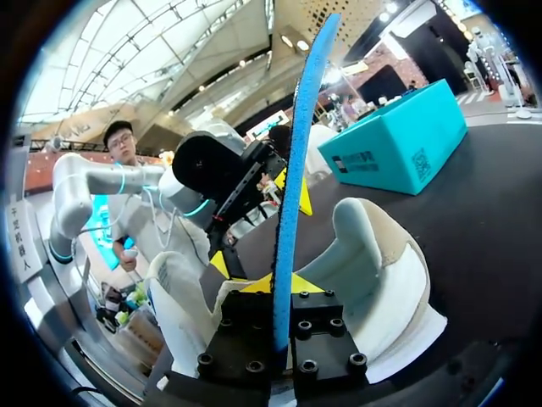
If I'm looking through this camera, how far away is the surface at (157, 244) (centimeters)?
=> 66.5
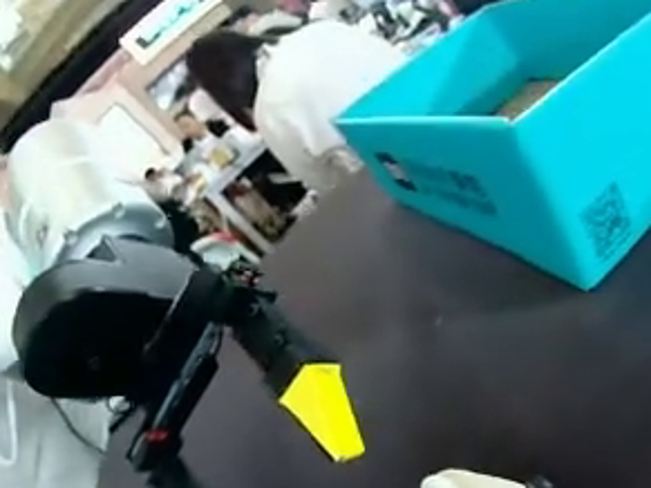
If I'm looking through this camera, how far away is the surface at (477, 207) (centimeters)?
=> 38.7
